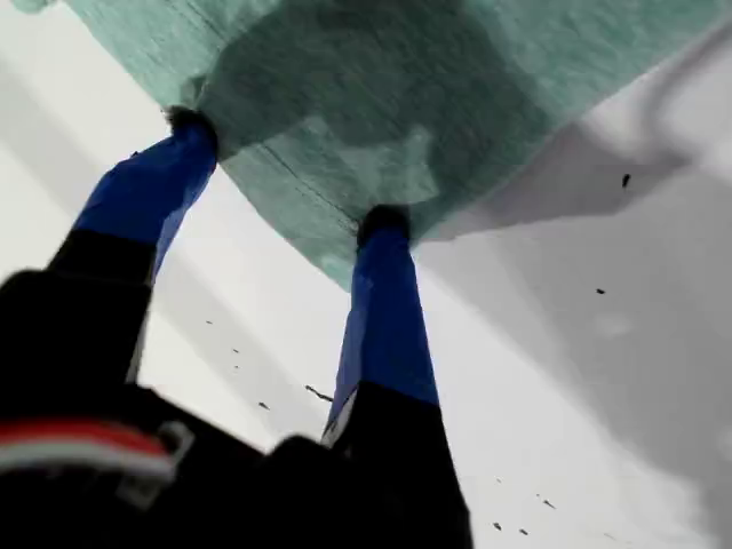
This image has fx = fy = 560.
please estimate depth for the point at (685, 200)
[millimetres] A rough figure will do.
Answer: 117 millimetres
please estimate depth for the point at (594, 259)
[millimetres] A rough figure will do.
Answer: 135 millimetres
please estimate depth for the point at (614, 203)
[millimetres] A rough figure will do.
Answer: 128 millimetres
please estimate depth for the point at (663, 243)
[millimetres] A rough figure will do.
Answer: 124 millimetres
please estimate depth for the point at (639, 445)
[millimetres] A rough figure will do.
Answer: 168 millimetres
